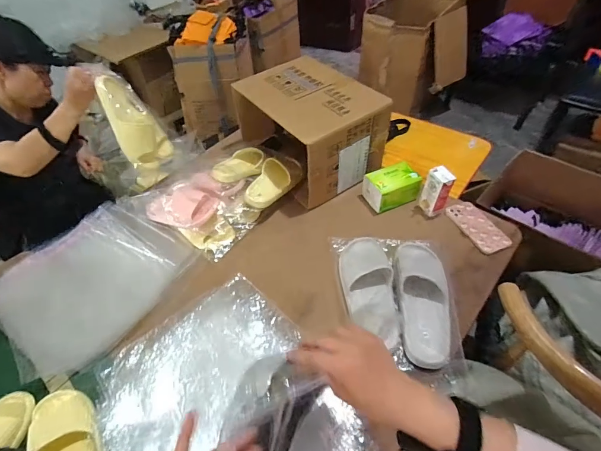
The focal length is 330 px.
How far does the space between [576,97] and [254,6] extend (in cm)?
180.1

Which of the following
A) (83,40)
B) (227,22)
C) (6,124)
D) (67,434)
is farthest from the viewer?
(83,40)

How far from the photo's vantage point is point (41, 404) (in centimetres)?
63.4

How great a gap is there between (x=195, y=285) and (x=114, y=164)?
0.718 m

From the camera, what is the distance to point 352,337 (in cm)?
37.7

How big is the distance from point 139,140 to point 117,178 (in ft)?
1.602

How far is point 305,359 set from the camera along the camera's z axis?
0.372 meters

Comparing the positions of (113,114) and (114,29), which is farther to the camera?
(114,29)

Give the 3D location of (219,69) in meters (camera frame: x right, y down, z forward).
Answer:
(-0.410, -0.782, 1.629)

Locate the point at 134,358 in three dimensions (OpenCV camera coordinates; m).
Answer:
(-0.346, 0.276, 0.684)

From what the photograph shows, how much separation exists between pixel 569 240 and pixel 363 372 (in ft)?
3.923

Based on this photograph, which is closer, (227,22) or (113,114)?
(113,114)

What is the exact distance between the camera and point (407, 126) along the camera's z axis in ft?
3.775

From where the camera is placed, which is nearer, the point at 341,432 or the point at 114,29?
the point at 341,432

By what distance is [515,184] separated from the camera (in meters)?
1.262

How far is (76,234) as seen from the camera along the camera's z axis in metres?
0.898

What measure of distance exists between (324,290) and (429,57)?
5.236 ft

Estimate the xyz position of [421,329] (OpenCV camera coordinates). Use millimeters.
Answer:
(244, 210, 699)

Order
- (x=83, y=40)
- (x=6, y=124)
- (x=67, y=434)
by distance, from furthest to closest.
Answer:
(x=83, y=40) → (x=6, y=124) → (x=67, y=434)

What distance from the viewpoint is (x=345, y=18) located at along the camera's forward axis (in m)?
2.466

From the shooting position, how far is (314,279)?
30.66 inches

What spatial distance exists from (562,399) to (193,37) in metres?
1.896

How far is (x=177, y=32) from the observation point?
1.589 meters
